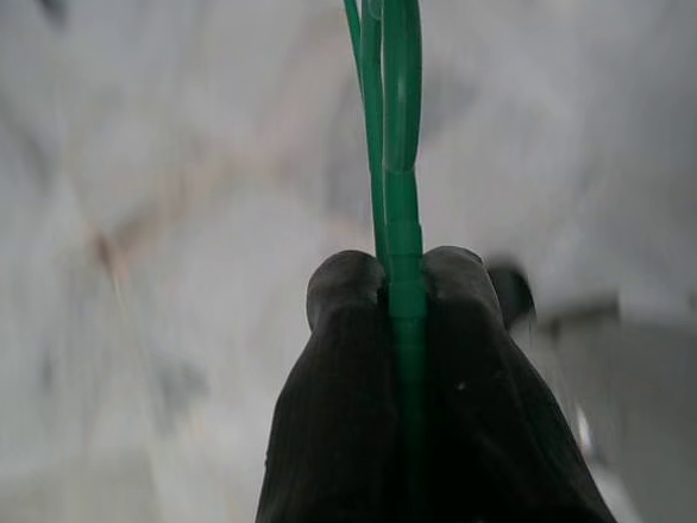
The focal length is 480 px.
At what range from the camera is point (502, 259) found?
585mm

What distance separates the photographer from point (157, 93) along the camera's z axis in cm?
78.7

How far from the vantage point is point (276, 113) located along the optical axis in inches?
26.82

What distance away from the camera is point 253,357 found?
669mm

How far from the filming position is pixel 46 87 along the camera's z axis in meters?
0.835

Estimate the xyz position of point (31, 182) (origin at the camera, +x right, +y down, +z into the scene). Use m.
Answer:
(-0.552, -0.138, 0.831)

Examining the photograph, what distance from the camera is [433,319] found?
72 mm

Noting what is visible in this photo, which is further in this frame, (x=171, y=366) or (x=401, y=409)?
(x=171, y=366)

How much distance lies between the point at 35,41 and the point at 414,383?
1.038 metres

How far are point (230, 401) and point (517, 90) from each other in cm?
57.2

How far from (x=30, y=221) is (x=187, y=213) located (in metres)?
0.316

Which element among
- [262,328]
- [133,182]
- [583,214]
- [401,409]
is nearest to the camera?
[401,409]

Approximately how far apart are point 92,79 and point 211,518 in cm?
74.3

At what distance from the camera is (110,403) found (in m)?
0.744

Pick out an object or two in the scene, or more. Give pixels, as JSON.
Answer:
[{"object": "green hanger", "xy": [395, 112]}]

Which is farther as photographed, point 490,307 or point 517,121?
point 517,121

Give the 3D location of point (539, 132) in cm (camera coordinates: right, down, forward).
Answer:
(24.1, -16.3, 59.4)

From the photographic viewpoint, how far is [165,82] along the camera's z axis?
2.572 feet
